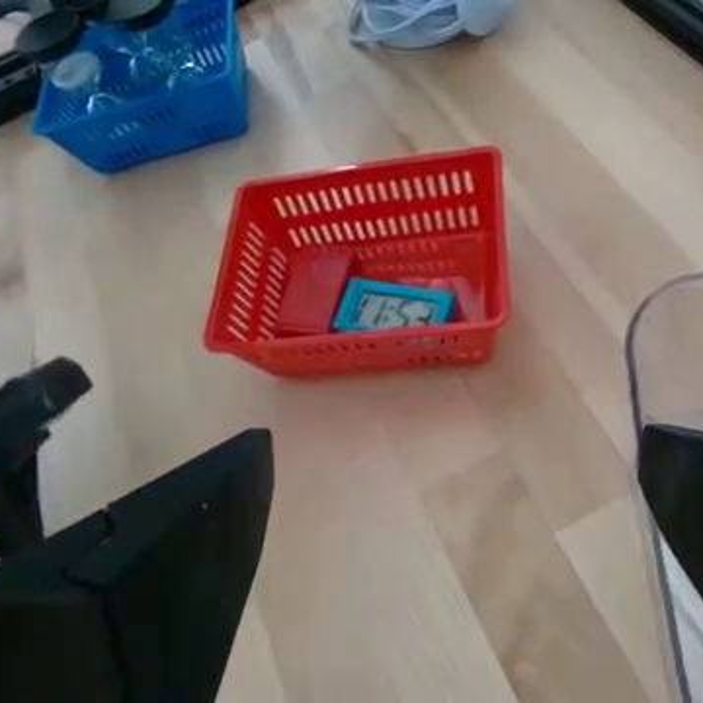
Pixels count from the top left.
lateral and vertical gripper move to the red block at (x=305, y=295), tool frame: 3 inches to the left, 2 inches down.
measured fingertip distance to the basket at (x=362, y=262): 11 inches.
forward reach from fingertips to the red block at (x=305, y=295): 10 inches.
